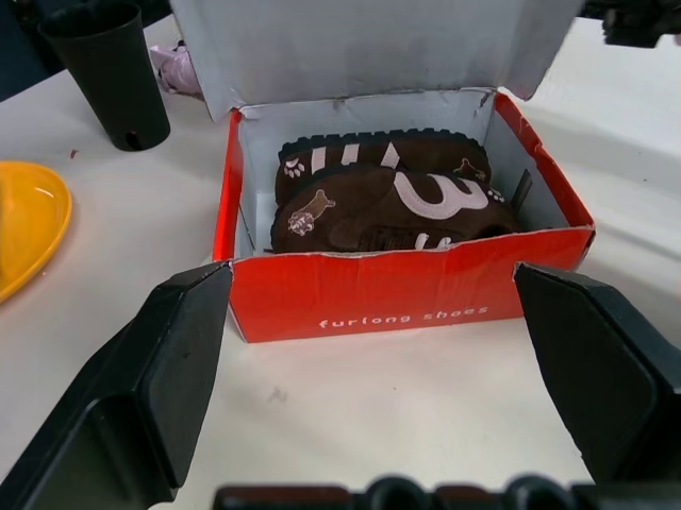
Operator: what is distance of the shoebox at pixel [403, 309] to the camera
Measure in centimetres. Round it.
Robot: Depth: 23 centimetres.
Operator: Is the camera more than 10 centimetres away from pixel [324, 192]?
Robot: yes
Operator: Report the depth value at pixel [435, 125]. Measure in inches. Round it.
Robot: Roughly 12 inches from the viewpoint.
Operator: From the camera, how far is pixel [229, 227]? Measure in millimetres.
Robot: The depth is 220 millimetres.
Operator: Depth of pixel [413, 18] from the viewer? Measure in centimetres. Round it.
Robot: About 25 centimetres.
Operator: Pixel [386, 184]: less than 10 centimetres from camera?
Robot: no
